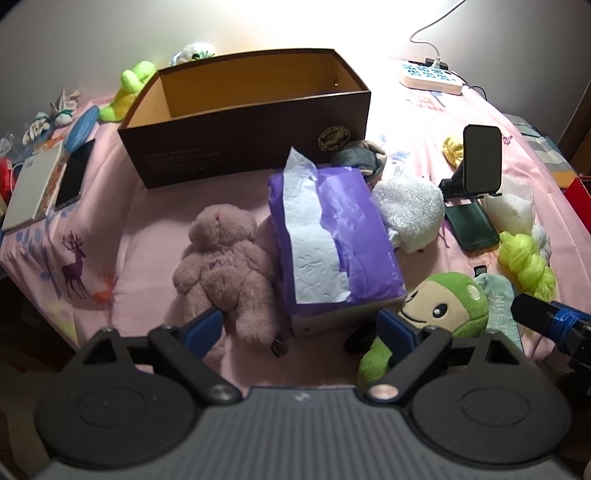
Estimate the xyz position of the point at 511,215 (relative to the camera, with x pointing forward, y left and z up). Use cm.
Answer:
(28.4, -27.0, 3.8)

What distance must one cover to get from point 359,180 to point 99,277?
1.331 feet

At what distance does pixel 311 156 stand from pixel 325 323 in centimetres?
23.3

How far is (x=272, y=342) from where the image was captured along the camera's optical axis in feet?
0.718

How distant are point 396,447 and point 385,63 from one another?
0.828 meters

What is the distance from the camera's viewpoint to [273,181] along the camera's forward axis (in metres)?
0.280

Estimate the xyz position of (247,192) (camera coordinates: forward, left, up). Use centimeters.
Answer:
(34.9, 7.4, 6.8)

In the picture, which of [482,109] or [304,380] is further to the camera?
[482,109]

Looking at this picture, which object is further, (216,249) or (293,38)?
(293,38)

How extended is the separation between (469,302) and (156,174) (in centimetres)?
39.5

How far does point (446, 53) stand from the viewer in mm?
633

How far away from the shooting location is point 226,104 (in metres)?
0.466

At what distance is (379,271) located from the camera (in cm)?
21.5

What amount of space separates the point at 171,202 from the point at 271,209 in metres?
0.164

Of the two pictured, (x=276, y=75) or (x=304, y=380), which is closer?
(x=304, y=380)

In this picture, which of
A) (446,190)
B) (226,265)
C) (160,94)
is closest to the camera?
(226,265)

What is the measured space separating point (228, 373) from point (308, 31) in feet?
2.516

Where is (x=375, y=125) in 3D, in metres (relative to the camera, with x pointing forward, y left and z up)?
(0.445, -0.126, 0.213)

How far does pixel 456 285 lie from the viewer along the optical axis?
19.9cm

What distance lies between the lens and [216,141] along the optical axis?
1.009 ft

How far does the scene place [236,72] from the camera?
415 mm

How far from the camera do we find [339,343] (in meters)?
0.244

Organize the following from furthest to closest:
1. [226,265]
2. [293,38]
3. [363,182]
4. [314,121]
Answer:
[293,38], [314,121], [363,182], [226,265]
